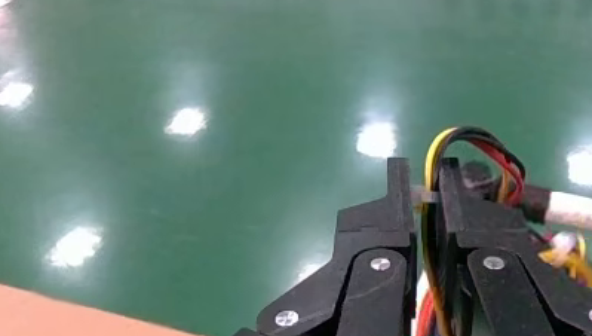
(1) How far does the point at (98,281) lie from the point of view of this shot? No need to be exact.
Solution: Approx. 176 centimeters.
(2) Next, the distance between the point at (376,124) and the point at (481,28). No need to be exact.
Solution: Approx. 110 centimeters.
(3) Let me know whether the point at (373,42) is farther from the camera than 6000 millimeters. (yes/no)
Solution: No.
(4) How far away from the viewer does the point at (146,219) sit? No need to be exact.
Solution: Approx. 197 centimeters.
